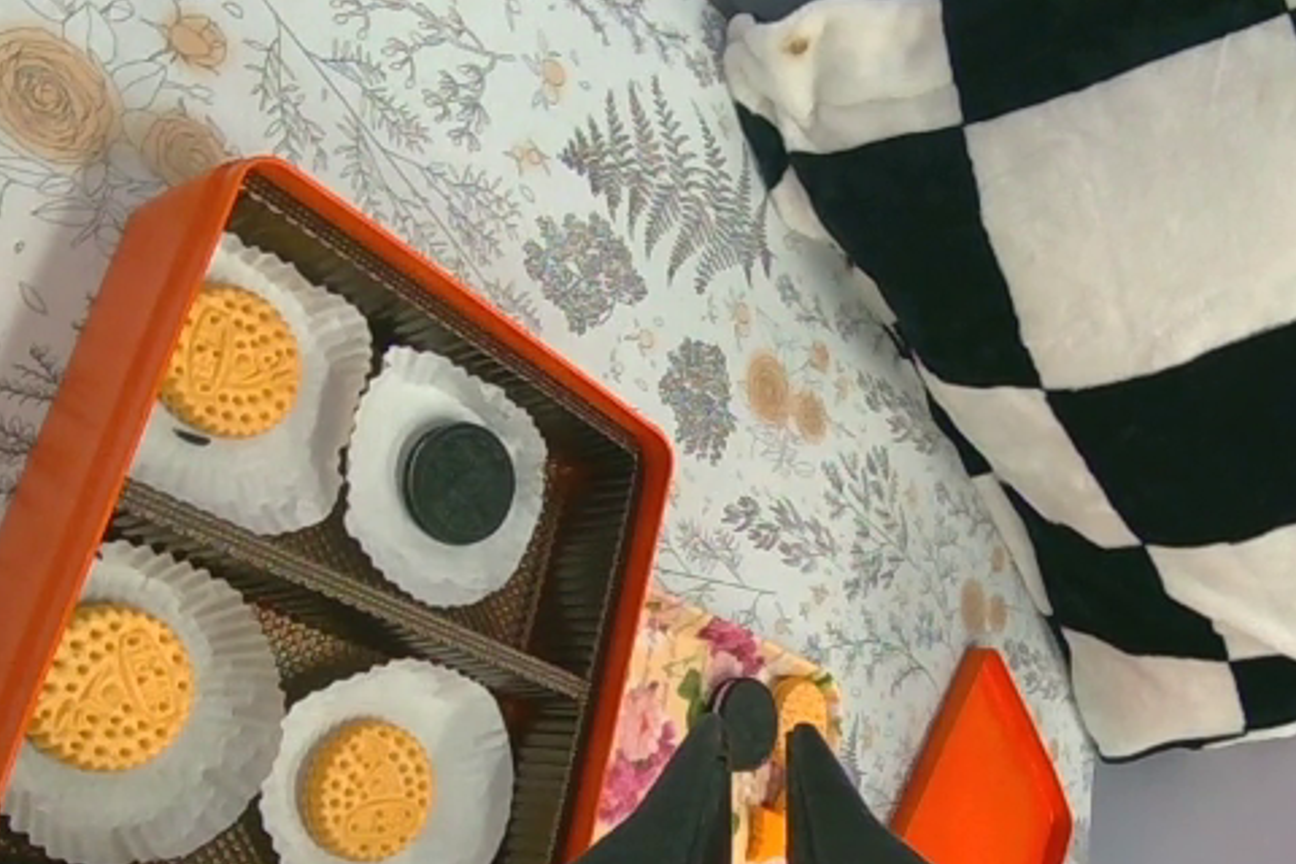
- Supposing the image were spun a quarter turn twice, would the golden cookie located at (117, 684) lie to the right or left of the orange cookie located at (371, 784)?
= right
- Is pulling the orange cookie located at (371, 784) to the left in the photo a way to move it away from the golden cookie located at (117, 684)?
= no
